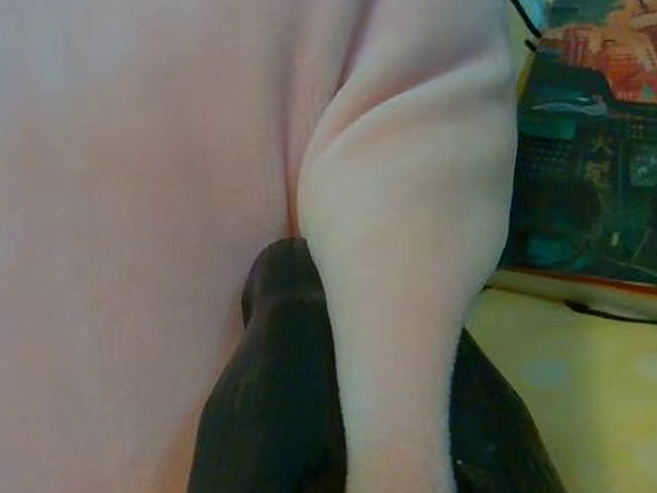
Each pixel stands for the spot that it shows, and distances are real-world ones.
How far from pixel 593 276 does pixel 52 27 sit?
164 millimetres

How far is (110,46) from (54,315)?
0.173 feet

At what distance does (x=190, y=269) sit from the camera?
97 millimetres

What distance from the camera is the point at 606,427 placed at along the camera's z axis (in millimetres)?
154

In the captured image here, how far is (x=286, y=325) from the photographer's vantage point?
0.067 meters

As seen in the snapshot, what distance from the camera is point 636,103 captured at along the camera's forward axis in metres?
0.226

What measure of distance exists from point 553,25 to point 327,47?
0.702 ft

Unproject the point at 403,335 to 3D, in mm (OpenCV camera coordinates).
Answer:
(8, 10, 64)

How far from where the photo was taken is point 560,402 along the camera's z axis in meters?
0.161

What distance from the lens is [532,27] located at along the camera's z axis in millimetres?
285

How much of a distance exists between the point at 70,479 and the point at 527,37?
0.275 metres

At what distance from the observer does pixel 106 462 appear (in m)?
0.084

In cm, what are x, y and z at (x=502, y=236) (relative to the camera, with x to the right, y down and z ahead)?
(2.7, -0.2, 9.3)

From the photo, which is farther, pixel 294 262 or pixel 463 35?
pixel 463 35

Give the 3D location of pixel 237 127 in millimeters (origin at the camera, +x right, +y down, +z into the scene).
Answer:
(-17, -22, 105)

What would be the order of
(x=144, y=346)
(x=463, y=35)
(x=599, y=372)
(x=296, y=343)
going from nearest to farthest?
(x=296, y=343)
(x=144, y=346)
(x=463, y=35)
(x=599, y=372)

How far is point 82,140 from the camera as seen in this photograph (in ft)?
0.332

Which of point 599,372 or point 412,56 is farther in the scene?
point 599,372

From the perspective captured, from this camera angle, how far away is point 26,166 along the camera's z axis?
0.323 ft

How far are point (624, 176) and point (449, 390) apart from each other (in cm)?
17.3

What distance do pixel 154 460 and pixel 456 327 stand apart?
0.161 feet

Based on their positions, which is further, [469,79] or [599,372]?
[599,372]

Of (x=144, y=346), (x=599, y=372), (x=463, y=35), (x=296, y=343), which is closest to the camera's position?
(x=296, y=343)
